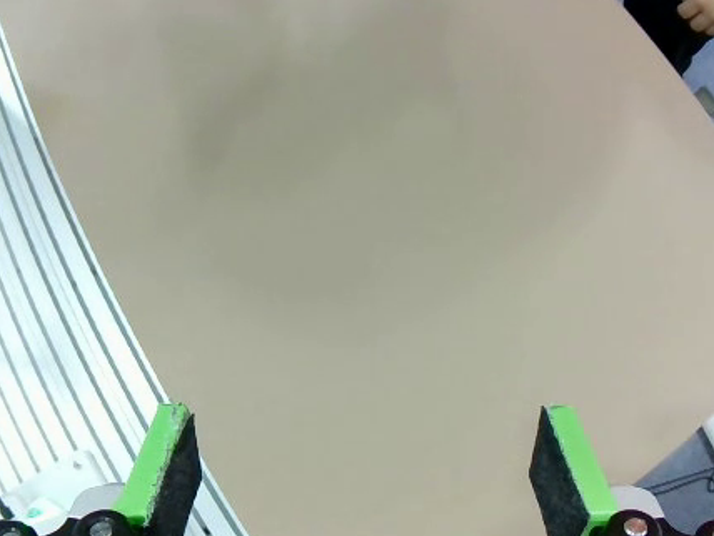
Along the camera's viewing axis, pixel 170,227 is 524 millimeters out.
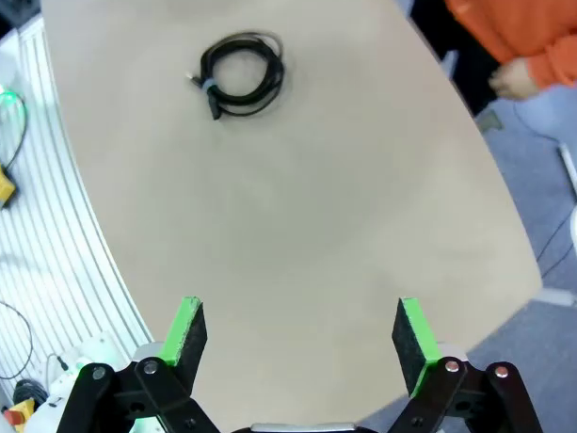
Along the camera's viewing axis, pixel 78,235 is 596 millimeters out.
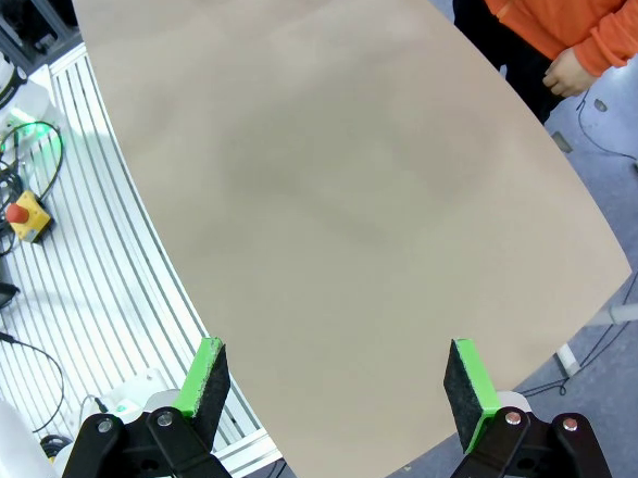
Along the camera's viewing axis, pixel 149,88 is 587 millimeters out.
